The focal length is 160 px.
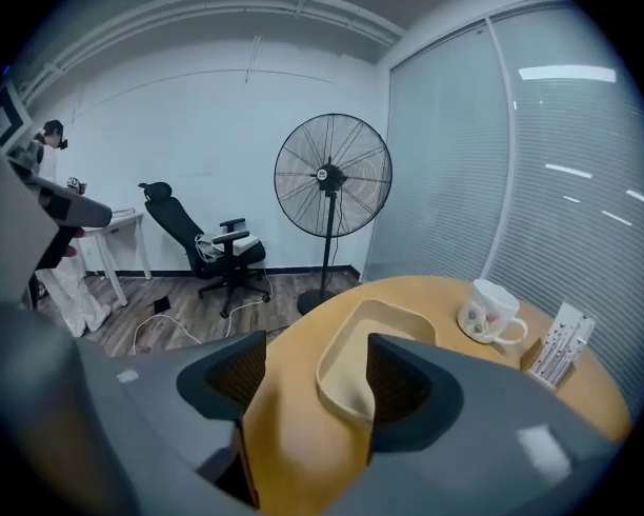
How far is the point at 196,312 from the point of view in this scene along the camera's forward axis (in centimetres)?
102.9

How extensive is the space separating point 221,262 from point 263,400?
1.084 m

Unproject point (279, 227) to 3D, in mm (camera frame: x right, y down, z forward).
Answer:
(-415, -293, 1510)

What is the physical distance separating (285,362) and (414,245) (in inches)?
46.62

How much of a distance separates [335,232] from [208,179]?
1209mm

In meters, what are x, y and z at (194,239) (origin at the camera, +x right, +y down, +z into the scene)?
(-0.935, -0.137, 0.980)

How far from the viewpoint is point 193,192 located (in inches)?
45.19

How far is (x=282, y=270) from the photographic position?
1704 mm

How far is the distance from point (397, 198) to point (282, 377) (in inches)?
54.95

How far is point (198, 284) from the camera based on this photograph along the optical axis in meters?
1.327

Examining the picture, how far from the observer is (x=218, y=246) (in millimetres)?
1037

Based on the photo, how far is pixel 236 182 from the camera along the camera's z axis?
4.064 feet

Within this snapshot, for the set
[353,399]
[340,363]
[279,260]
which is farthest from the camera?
[279,260]

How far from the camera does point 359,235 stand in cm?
171.8

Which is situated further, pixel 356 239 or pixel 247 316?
pixel 356 239

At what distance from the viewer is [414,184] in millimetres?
1027

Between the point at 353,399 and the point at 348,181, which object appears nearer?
the point at 353,399

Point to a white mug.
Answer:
[492,312]
